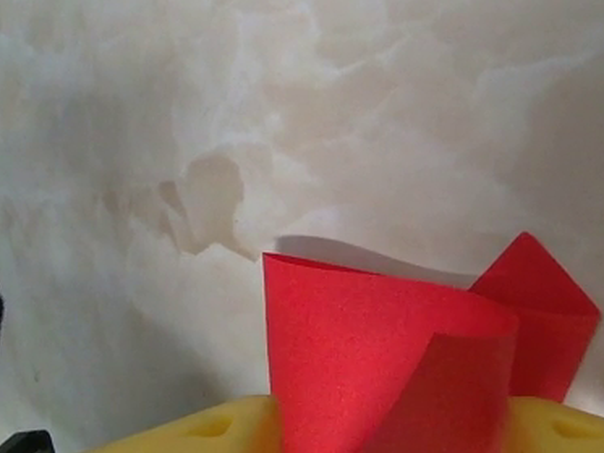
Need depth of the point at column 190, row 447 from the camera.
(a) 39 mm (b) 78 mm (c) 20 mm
b
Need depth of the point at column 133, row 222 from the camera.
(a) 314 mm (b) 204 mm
b
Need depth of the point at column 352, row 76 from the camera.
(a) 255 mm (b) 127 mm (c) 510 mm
b
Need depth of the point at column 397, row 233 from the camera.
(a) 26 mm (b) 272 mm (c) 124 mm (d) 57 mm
c
